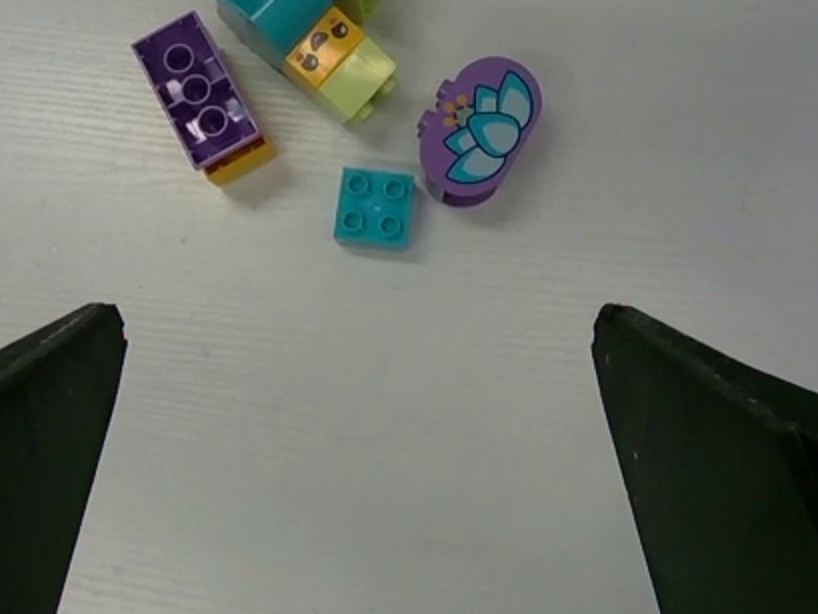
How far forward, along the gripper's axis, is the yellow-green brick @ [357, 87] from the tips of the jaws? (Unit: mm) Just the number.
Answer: 178
